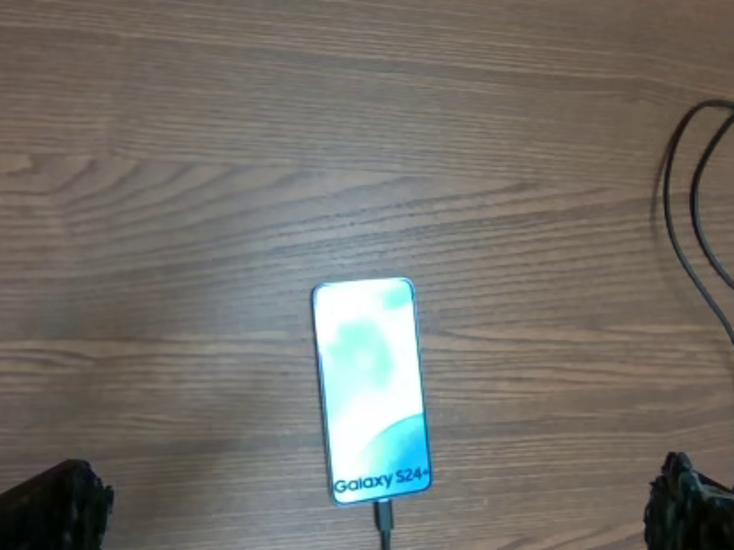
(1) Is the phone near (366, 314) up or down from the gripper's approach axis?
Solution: down
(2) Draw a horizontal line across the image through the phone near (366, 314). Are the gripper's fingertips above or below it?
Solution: below
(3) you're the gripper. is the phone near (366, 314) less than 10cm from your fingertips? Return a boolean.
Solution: false
